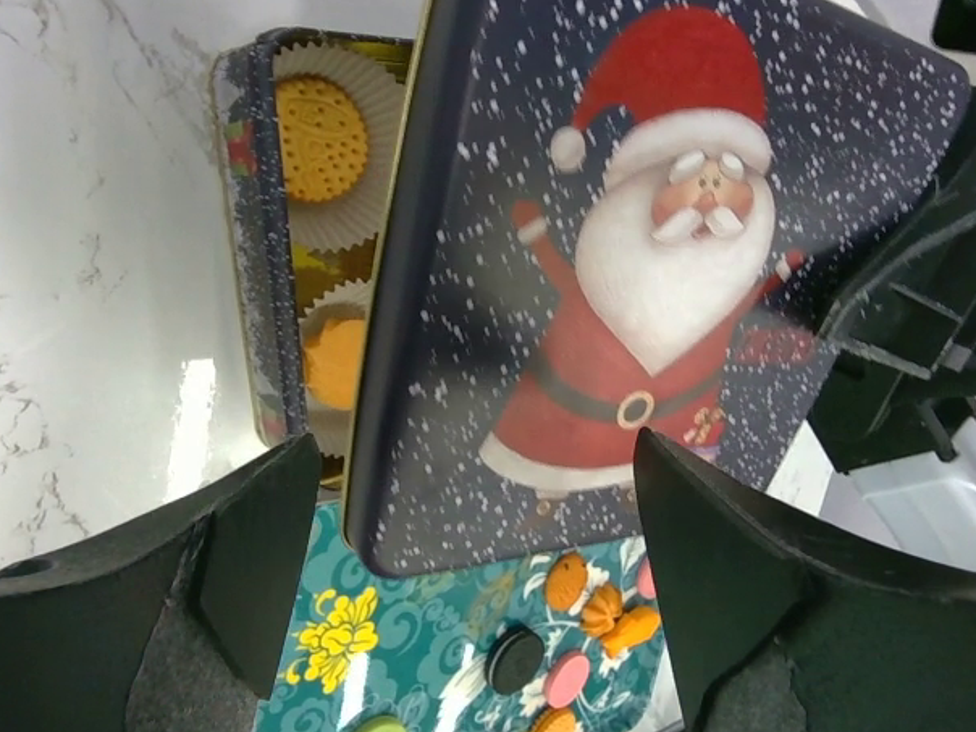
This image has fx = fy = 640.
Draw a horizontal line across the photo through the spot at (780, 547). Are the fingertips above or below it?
above
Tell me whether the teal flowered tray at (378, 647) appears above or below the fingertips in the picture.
below
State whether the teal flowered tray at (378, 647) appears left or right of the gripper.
left
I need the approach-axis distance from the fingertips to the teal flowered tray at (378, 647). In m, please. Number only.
0.027
